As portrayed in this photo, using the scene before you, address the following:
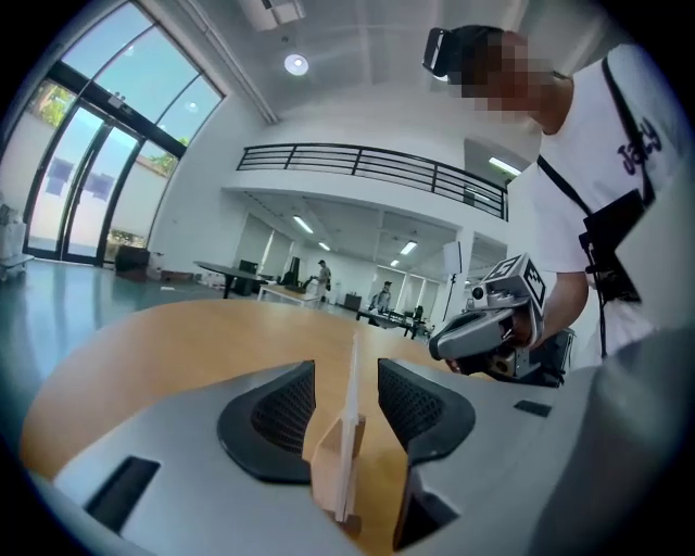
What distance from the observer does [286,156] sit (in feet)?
9.363

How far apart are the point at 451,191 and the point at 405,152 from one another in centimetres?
115.0

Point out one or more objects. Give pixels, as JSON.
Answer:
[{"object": "card", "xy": [353, 414]}]

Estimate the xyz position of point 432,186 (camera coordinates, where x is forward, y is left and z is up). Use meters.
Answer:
(2.382, -1.502, 1.682)

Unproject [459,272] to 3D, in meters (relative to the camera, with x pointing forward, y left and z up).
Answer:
(1.614, -1.278, 0.135)

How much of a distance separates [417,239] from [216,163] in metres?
4.994

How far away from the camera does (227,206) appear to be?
3.327 metres

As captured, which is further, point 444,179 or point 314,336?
point 444,179

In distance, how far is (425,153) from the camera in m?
2.485

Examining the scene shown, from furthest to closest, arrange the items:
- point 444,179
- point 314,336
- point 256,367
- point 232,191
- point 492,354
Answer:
point 232,191 → point 444,179 → point 314,336 → point 256,367 → point 492,354

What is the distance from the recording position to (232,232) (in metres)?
3.774

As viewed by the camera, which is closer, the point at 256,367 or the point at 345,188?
the point at 256,367

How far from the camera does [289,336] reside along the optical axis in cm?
42.5

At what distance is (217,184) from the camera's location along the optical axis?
2.838 metres

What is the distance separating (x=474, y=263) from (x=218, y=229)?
6640mm

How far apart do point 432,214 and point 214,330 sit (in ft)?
9.237

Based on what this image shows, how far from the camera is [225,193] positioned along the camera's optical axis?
3129 mm

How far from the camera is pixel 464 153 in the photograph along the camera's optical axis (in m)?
2.367
